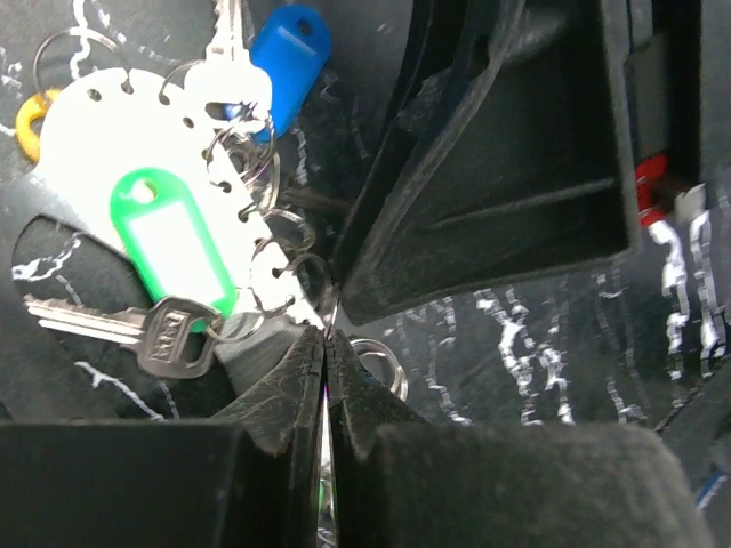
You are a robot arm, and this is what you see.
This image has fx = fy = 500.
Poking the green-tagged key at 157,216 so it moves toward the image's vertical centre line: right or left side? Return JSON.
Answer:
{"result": "left"}
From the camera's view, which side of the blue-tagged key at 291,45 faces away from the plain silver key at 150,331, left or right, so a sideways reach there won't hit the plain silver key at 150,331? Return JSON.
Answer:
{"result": "right"}
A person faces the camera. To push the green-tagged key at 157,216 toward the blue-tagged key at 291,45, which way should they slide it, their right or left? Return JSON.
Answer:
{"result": "left"}
